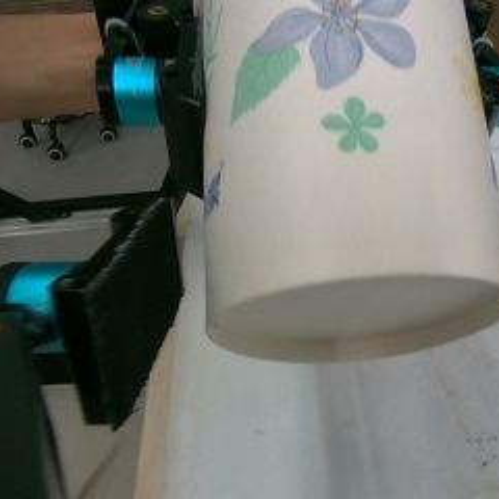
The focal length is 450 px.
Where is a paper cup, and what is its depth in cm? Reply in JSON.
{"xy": [362, 273], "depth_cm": 6.2}
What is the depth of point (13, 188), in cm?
161.7
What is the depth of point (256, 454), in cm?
20.9
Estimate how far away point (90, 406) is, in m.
0.072
